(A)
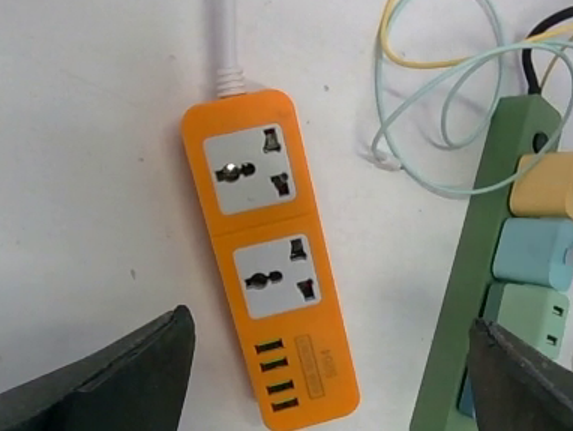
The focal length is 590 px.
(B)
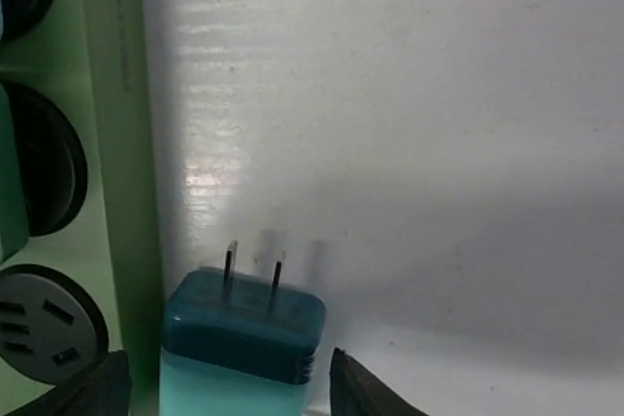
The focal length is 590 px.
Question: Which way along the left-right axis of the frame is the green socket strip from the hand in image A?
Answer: right

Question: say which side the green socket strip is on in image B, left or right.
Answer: left

